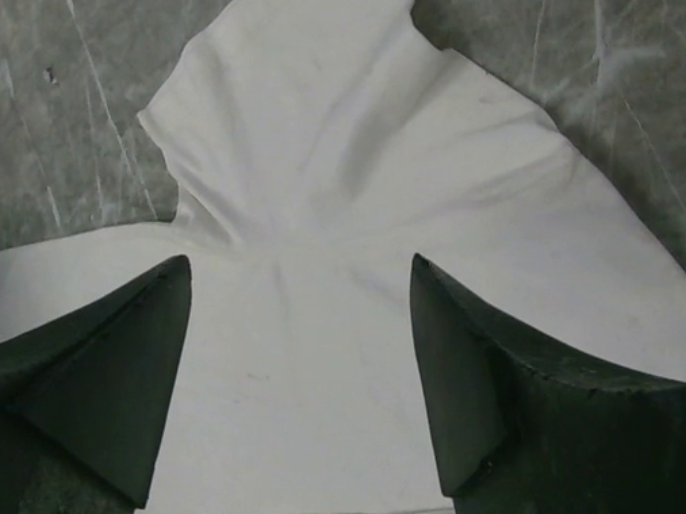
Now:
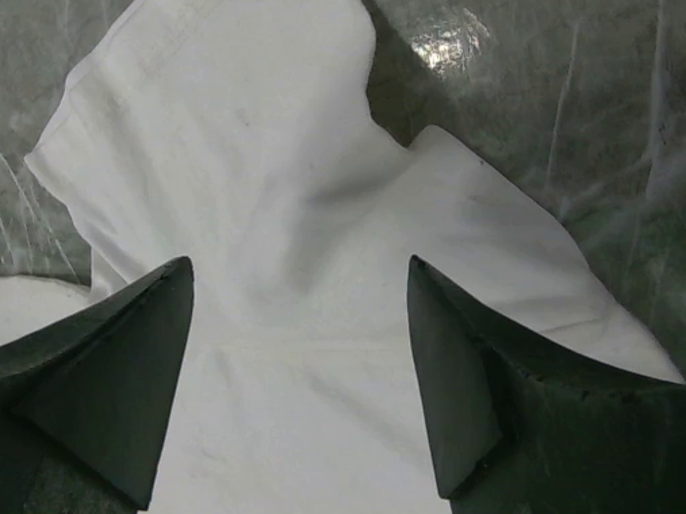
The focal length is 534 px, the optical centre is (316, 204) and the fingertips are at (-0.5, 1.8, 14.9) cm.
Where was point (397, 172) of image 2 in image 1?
[428, 87]
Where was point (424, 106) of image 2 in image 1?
[448, 38]
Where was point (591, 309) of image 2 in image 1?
[564, 157]
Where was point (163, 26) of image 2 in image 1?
[264, 2]
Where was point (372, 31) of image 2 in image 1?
out of view
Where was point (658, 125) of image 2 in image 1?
[601, 34]
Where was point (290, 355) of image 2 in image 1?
[336, 254]
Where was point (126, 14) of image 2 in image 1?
out of view
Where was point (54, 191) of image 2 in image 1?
[157, 139]
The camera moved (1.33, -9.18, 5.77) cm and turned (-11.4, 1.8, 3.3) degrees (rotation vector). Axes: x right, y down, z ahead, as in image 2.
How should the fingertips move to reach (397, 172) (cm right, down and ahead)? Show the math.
In image 1: (428, 87)
Lens distortion: small
With the camera's turn undone = (428, 87) rotated by (11.4, -1.8, -3.3) degrees = (407, -36)
Disparity in y = -36 - 172 = -208 px
Pixels from centre = -36 - 204 = -240 px
Depth = (focal length × move down - pixels from centre × move ahead) / disparity = (534 × (-9.18) - (-240) × 5.77) / (-208) = (-4902.12 - (-1384.8)) / (-208) = -3517.32 / (-208) = 16.9 cm
Right of the camera = (x - centre x) × depth / focal length = (397 - 316) × 16.9 / 534 = 2.6 cm
Down from the camera = (y - centre y) × depth / focal length = (172 - 204) × 16.9 / 534 = -1.0 cm
Offset = (right, down, depth) - fingertips = (2.6, -1.0, 16.9) - (-0.5, 1.8, 14.9) = (3.1, -2.8, 2.0) cm
Is that point where the fingertips would close? no
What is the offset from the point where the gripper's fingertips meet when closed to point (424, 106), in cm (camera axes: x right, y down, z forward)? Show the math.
In image 1: (448, 38)
Lens distortion: small
With the camera's turn undone = (448, 38) rotated by (11.4, -1.8, -3.3) degrees = (427, -94)
Disparity in y = -94 - 106 = -200 px
Pixels from centre = -94 - 204 = -298 px
Depth = (focal length × move down - pixels from centre × move ahead) / disparity = (534 × (-9.18) - (-298) × 5.77) / (-200) = (-4902.12 - (-1719.46)) / (-200) = -3182.66 / (-200) = 15.9 cm
Right of the camera = (x - centre x) × depth / focal length = (424 - 316) × 15.9 / 534 = 3.2 cm
Down from the camera = (y - centre y) × depth / focal length = (106 - 204) × 15.9 / 534 = -2.9 cm
Offset = (right, down, depth) - fingertips = (3.2, -2.9, 15.9) - (-0.5, 1.8, 14.9) = (3.7, -4.7, 1.0) cm
Is that point where the fingertips would close? no
